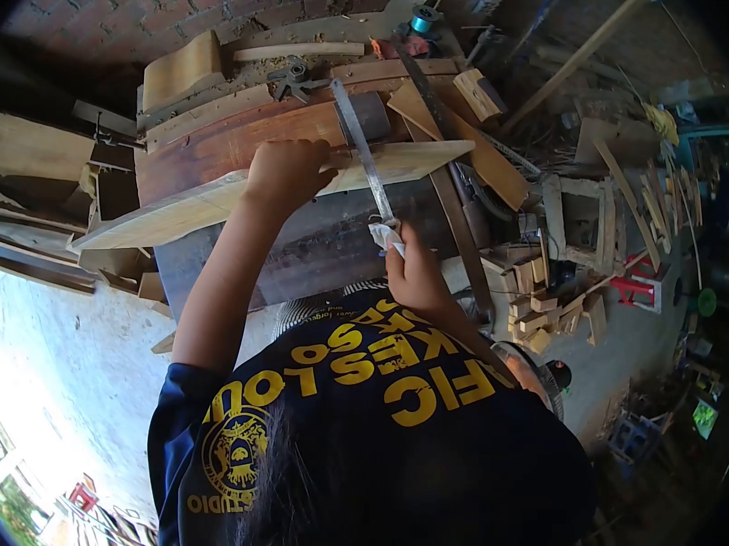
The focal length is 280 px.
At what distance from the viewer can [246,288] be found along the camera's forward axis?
0.274 meters

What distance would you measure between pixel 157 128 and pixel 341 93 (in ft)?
1.657

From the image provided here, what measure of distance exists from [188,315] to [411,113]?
0.541 metres

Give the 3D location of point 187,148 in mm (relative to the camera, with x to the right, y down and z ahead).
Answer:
(-399, -287, 497)

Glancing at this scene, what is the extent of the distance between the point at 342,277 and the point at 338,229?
102 mm

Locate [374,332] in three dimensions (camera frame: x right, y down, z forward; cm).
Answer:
(1.0, 5.7, 26.6)

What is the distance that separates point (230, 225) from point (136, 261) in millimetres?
873

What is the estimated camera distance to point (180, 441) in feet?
0.586

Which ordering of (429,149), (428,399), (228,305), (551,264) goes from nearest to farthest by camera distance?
(428,399), (228,305), (429,149), (551,264)

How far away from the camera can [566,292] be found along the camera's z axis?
5.144 feet

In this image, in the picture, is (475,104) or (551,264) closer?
(475,104)

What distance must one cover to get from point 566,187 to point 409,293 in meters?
1.550

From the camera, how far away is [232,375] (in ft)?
0.784

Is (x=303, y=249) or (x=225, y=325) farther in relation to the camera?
(x=303, y=249)

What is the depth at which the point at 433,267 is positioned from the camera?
0.329 m

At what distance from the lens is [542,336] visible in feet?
4.488

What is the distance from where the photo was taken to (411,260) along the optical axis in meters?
0.316

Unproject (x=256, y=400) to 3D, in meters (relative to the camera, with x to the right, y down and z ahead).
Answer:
(-0.087, 0.105, 0.200)

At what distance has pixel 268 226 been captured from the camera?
26.3 centimetres

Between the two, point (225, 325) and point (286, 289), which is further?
point (286, 289)

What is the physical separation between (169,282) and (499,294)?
1602 mm

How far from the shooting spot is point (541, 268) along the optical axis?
1430 millimetres

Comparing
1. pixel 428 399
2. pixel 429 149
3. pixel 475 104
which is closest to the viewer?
pixel 428 399
